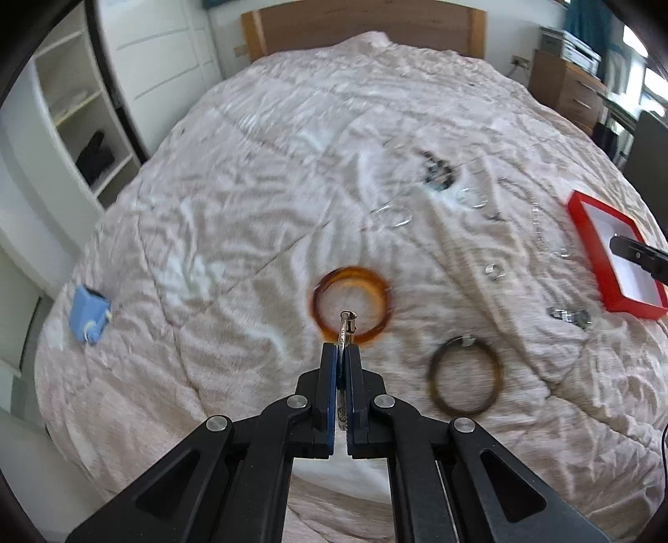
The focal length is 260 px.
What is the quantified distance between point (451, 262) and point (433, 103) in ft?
1.759

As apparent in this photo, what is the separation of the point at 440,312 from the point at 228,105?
2.921 ft

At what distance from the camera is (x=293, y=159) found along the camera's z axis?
1.261 feet

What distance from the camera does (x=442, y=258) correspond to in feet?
0.821

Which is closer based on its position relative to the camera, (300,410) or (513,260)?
(300,410)

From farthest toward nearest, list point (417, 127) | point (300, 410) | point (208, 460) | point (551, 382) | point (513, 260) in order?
point (417, 127) → point (513, 260) → point (551, 382) → point (300, 410) → point (208, 460)

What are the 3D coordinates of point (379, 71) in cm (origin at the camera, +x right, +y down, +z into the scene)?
(15.4, -82.6, 73.8)

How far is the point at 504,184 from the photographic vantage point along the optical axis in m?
0.312

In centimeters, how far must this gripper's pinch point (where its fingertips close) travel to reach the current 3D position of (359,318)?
10.9

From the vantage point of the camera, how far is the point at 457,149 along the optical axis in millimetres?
365

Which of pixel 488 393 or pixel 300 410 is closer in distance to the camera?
pixel 300 410

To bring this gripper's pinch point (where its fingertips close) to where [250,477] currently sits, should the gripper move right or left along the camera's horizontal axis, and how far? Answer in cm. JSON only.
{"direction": "left", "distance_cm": 2.0}

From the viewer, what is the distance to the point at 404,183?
0.323 metres

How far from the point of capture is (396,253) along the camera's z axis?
0.258 m

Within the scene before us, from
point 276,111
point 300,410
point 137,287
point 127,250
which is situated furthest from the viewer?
point 276,111

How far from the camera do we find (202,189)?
1.207ft

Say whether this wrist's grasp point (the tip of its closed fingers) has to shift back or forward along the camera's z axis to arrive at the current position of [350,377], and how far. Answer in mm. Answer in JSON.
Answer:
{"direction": "back", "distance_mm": 40}

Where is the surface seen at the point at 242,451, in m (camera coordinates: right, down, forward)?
(-0.029, 0.049, 0.060)

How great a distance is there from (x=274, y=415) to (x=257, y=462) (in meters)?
0.020

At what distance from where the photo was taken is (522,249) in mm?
247

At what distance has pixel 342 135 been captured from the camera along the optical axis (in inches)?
16.19

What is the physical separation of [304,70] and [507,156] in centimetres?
90.4

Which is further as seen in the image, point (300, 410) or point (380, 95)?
point (380, 95)

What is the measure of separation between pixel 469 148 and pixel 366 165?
7.98 inches

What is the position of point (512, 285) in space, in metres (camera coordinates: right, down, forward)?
(0.182, 0.002, 0.227)

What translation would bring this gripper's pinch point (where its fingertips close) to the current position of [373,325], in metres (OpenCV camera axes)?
(0.032, 0.003, 0.102)

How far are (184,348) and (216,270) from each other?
0.315 ft
